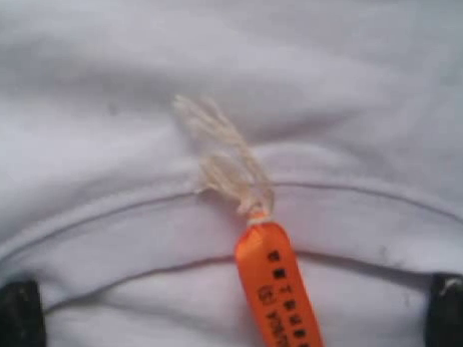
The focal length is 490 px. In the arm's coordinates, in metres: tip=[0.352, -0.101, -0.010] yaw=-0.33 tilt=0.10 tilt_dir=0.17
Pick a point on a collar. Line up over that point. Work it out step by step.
Collar: at (159, 235)
Going straight down, the gripper lands at: (233, 301)
Error right in the picture: about -0.018 m
Error up in the picture: about 0.018 m
Picture right, in the arm's axes = (cos(yaw), sin(yaw)) = (cos(-0.33), sin(-0.33)) = (0.946, -0.324)
Picture up, in the arm's axes = (-sin(yaw), cos(yaw)) = (0.324, 0.946)
Move = error right * picture right + error up * picture up = -0.018 * (0.946, -0.324) + 0.018 * (0.324, 0.946) = (-0.011, 0.023) m
New position = tip + move = (0.352, -0.101) + (-0.011, 0.023) = (0.341, -0.078) m
Length of the move = sqrt((-0.011)^2 + 0.023^2) = 0.025 m
Lined up before the move (within 0.02 m)? 0.025 >= 0.02, so no
